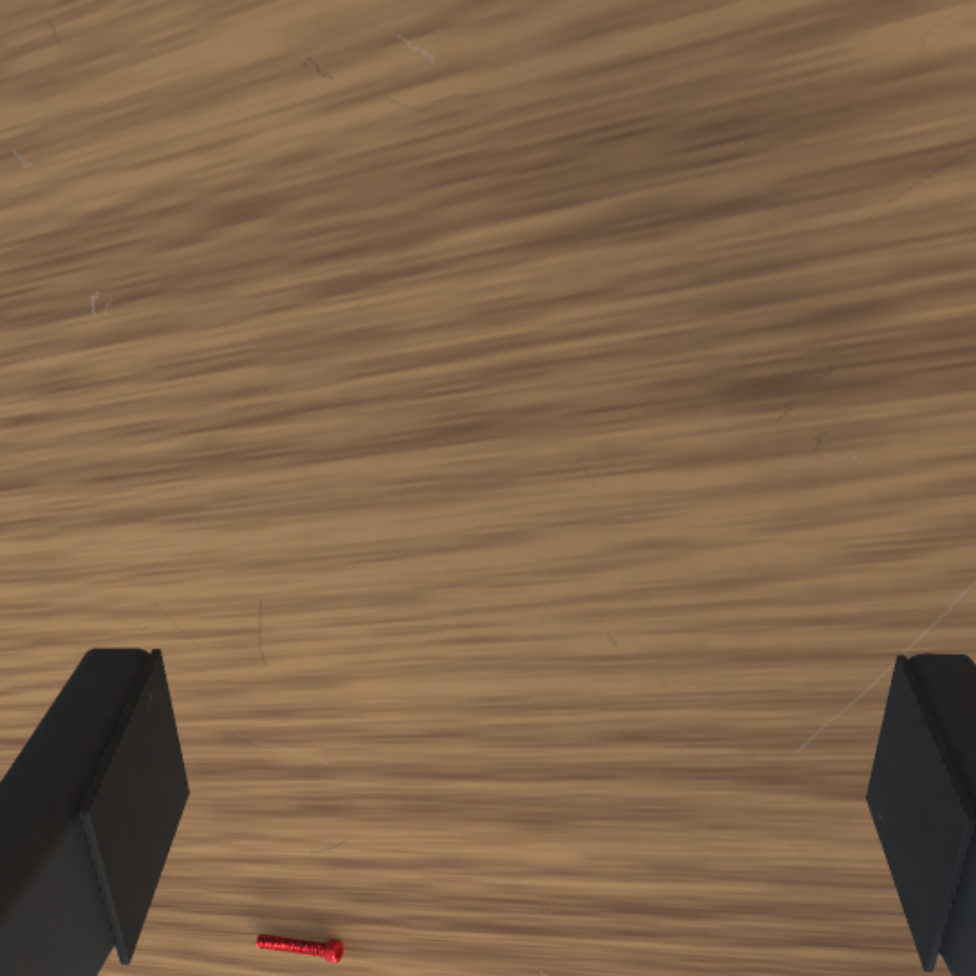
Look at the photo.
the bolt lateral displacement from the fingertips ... 49 millimeters to the left
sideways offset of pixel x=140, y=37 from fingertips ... 53 millimeters to the left
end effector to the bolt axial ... 54 millimeters
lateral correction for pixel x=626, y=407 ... right
